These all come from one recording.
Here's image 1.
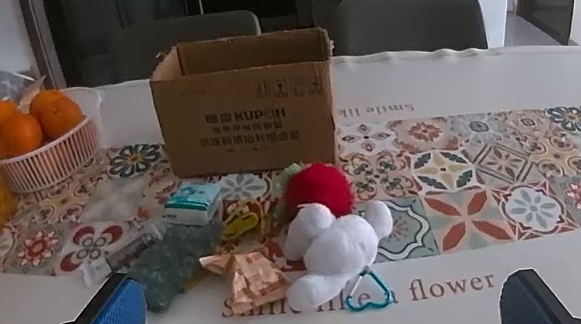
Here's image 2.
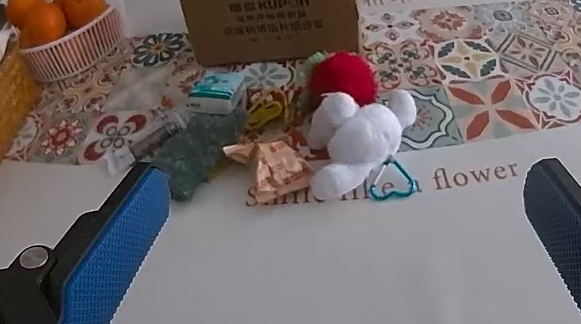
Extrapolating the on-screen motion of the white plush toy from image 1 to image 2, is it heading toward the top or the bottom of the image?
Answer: the top
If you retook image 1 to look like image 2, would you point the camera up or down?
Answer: down
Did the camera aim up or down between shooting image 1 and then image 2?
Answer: down
